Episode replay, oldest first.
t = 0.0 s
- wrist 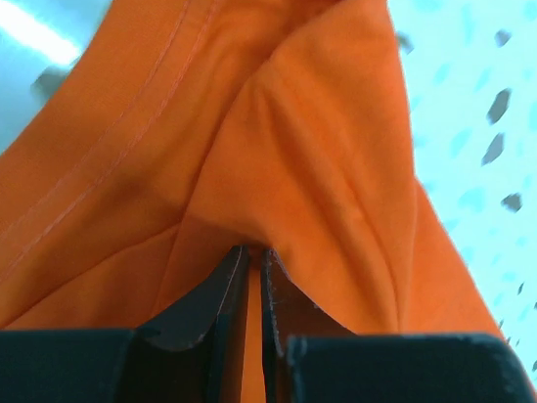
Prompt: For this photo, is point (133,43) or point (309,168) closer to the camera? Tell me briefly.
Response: Point (133,43).

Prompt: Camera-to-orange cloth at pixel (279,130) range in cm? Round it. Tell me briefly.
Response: Approximately 16cm.

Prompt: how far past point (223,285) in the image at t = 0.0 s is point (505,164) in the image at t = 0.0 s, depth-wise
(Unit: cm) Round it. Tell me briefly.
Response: by 11cm

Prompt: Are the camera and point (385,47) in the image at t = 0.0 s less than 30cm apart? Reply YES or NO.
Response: YES.

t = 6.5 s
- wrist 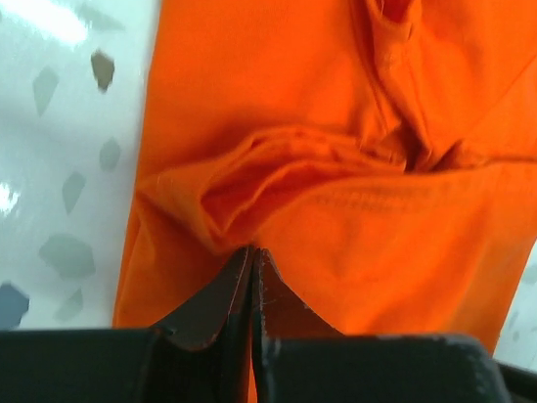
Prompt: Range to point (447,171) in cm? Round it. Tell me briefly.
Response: Somewhere near 16cm.

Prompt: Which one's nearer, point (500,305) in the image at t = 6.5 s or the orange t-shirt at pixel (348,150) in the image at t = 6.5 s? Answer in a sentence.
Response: The orange t-shirt at pixel (348,150) in the image at t = 6.5 s is closer.

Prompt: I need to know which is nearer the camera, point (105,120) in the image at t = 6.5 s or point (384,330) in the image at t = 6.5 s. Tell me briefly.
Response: Point (105,120) in the image at t = 6.5 s sits closer.

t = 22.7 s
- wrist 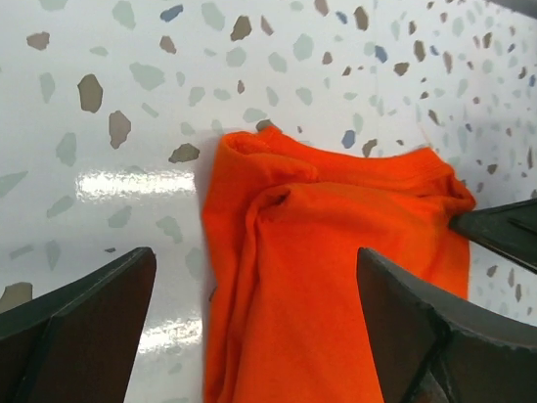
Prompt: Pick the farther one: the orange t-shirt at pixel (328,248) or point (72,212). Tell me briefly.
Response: The orange t-shirt at pixel (328,248) sits farther back.

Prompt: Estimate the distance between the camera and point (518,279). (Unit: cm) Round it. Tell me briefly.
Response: That's 42cm.

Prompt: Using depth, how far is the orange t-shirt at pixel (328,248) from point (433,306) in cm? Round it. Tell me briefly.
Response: I get 16cm.

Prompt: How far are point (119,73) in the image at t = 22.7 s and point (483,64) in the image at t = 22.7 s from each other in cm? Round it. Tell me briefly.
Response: Roughly 36cm in a straight line.

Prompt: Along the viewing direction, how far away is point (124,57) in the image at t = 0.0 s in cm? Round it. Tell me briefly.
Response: Roughly 13cm.

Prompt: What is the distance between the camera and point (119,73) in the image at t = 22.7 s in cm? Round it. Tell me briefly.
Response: Around 21cm.

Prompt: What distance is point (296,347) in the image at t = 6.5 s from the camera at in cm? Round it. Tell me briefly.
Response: 3cm, roughly.

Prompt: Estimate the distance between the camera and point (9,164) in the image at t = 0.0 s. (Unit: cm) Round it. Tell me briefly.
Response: About 12cm.

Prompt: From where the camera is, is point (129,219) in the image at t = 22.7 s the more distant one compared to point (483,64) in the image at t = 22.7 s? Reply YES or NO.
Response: NO.

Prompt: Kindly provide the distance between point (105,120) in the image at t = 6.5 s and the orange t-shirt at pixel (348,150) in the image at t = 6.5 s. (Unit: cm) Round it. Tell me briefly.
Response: Roughly 9cm.

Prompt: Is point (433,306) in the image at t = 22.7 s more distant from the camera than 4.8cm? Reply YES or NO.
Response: YES.

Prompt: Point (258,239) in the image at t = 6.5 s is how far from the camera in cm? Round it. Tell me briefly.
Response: Estimated at 15cm.

